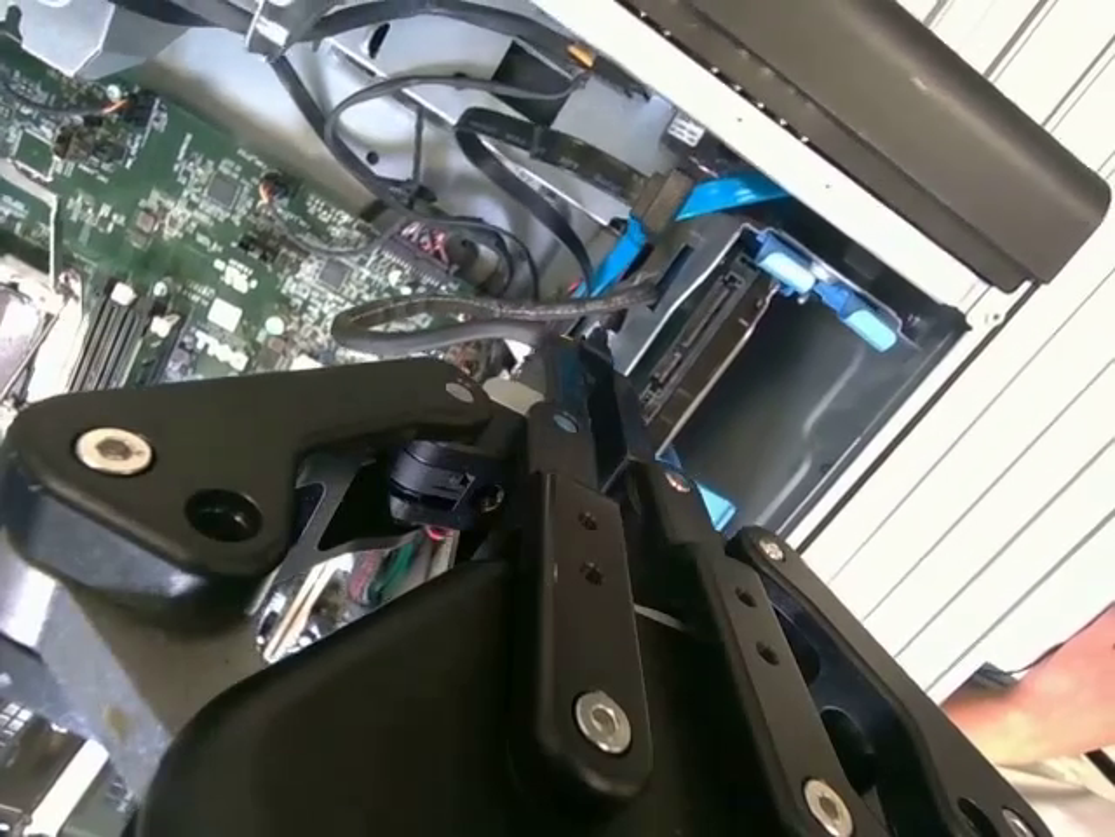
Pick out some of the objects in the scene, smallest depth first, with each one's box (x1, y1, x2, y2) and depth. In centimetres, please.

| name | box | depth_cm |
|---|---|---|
| blue flat cable | [591, 173, 787, 296] | 17.8 |
| green circuit board | [0, 38, 458, 389] | 31.3 |

